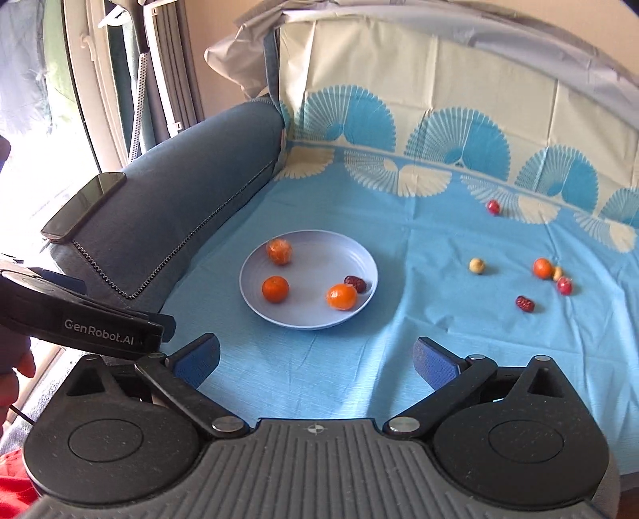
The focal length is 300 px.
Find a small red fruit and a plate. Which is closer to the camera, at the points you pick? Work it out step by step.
Small red fruit: at (524, 303), depth ≈ 37.3 cm
Plate: at (324, 256), depth ≈ 47.6 cm
Compare the depths: 37.3 < 47.6
Closer: small red fruit
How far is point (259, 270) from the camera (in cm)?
45.0
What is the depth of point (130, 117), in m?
0.78
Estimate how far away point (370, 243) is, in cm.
51.2
